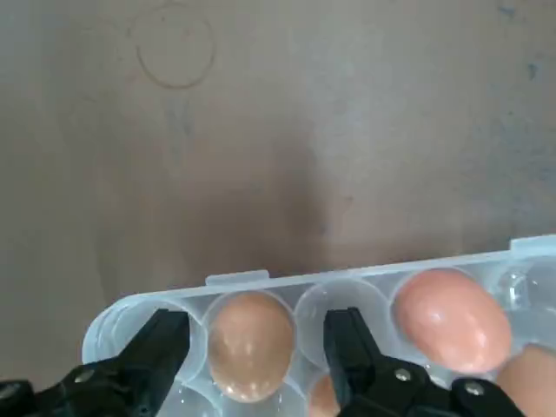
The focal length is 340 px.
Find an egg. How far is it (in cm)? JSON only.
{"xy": [250, 343], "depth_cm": 15.2}
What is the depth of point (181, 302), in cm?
16.8
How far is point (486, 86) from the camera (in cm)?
17.6
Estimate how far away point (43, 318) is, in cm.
20.3
